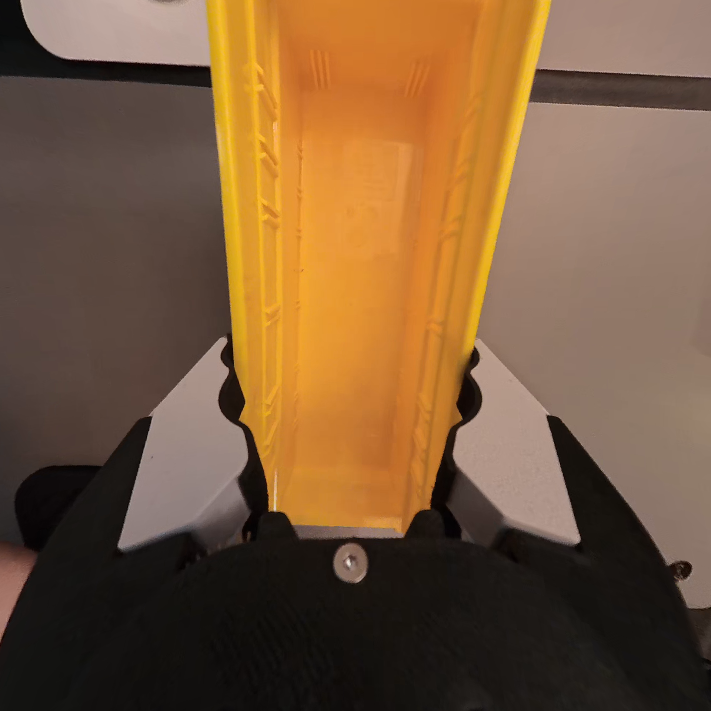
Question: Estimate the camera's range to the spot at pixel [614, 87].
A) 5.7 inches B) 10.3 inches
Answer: B) 10.3 inches

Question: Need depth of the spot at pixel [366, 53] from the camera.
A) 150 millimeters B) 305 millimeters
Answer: A) 150 millimeters

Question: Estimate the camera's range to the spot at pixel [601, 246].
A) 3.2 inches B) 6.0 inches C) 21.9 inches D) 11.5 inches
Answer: D) 11.5 inches

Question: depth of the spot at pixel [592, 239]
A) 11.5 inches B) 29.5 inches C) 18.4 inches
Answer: A) 11.5 inches

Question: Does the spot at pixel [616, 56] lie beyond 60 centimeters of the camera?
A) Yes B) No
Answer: B) No

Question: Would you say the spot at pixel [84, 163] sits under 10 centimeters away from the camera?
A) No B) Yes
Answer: A) No

